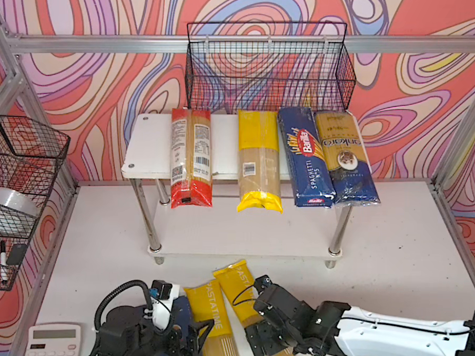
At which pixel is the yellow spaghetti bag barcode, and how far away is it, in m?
(259, 131), 0.810 m
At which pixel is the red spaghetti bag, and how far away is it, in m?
(192, 139), 0.788 m
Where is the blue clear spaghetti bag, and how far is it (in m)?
(353, 182), 0.730 m
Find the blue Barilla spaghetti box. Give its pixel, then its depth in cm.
(313, 186), 69.2 cm
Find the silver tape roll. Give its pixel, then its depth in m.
(3, 201), 0.750 m
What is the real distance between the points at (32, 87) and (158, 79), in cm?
32.5
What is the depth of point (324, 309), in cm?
63.5
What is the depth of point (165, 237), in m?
1.022
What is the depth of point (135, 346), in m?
0.653
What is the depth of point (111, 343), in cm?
61.7
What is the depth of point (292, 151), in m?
0.763
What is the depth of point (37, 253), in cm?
106.9
